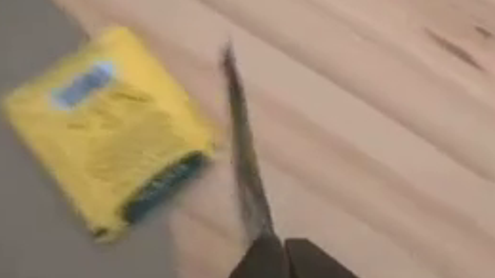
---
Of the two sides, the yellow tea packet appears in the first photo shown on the left.
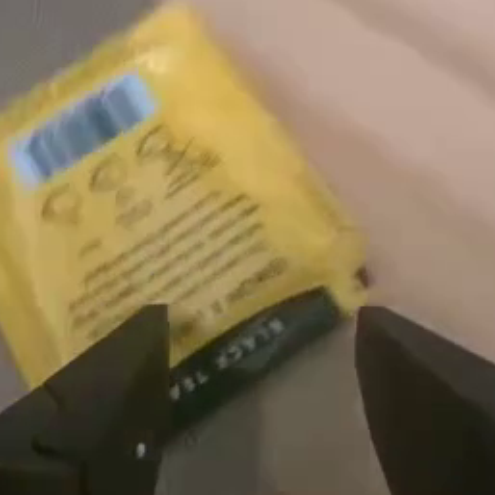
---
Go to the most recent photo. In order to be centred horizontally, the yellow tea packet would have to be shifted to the right.
